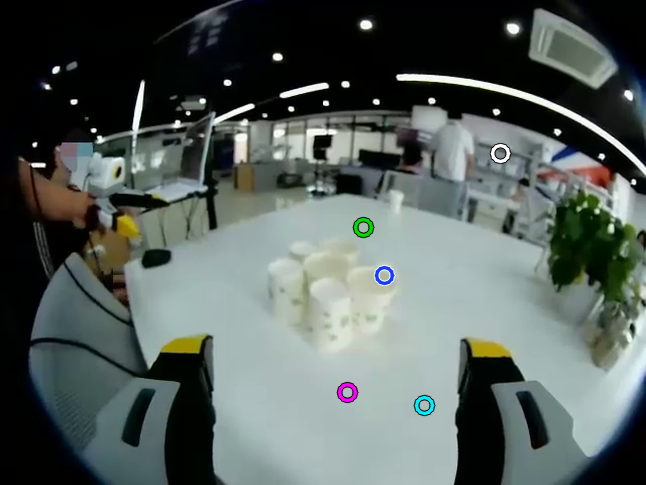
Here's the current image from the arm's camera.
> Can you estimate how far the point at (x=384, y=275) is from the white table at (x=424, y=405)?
Estimated: 19.6 cm.
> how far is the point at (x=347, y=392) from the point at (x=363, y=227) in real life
I'd say 59.9 cm.
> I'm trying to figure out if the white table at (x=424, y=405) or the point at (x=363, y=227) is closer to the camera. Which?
The white table at (x=424, y=405) sits closer.
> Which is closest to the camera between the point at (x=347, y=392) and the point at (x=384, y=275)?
That would be the point at (x=347, y=392).
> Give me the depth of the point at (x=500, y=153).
About 331.2 cm from the camera.
